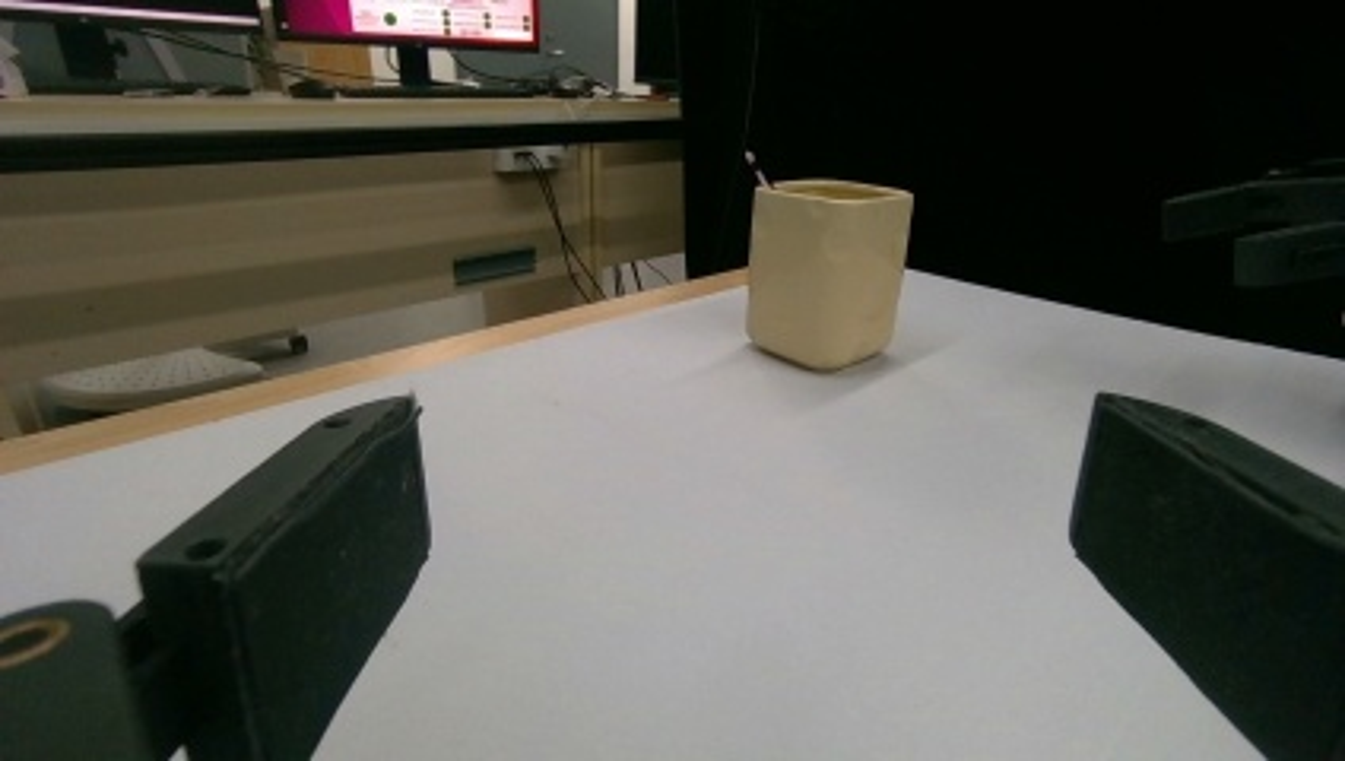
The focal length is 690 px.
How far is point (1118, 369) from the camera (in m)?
0.458
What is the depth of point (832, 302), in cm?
42.0
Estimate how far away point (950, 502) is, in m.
0.311
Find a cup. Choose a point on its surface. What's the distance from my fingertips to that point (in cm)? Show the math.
Where the fingertips would meet: at (732, 426), depth ≈ 11.4 cm
Cup: at (826, 271), depth ≈ 41.3 cm
Forward = object depth − fingertip depth = 41.3 − 11.4 = 29.9 cm
Right of the fingertips ≈ 8.2 cm
Down from the fingertips ≈ -7.3 cm
Distance = √(forward² + right² + down²) = √(29.9² + 8.2² + (-7.3)²) = 31.9 cm
